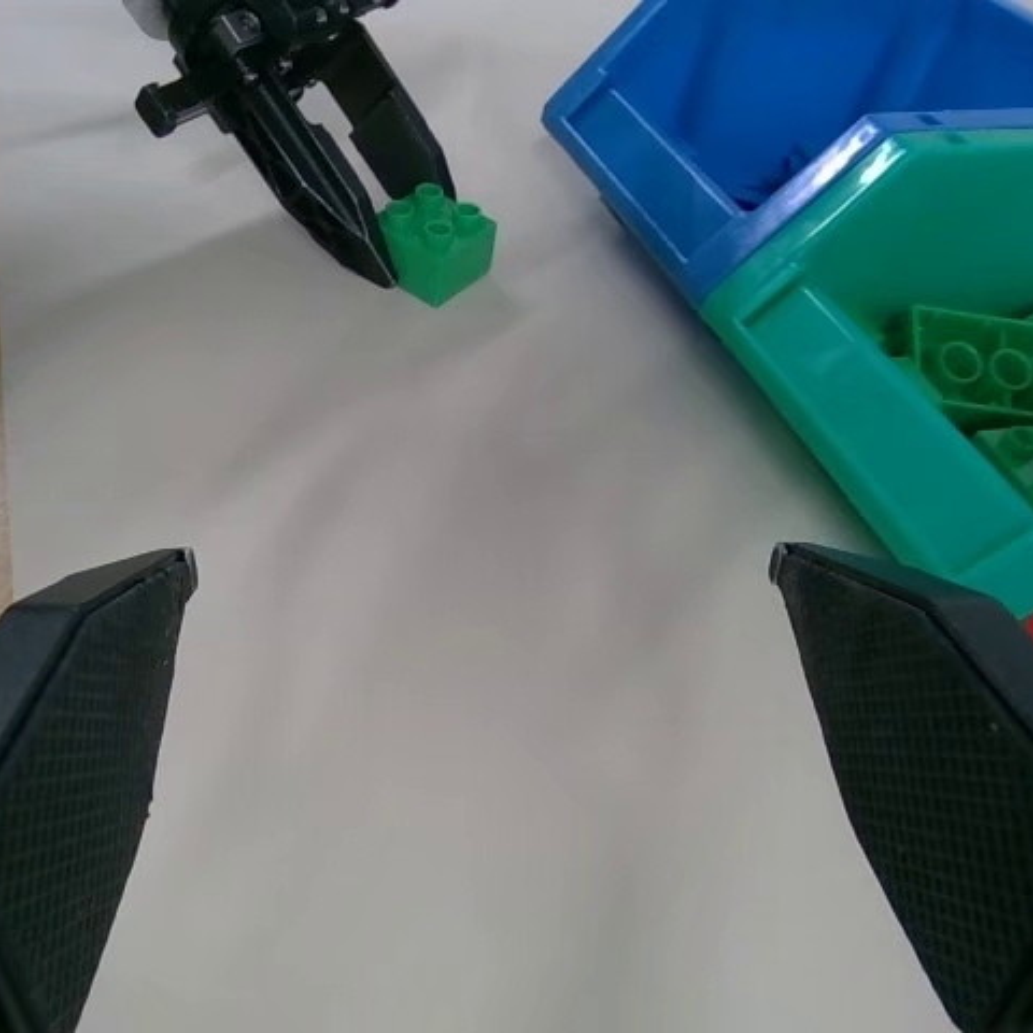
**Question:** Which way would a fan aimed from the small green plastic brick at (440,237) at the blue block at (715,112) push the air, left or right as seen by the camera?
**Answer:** right

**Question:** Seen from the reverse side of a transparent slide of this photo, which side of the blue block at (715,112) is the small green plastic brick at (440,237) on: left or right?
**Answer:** right

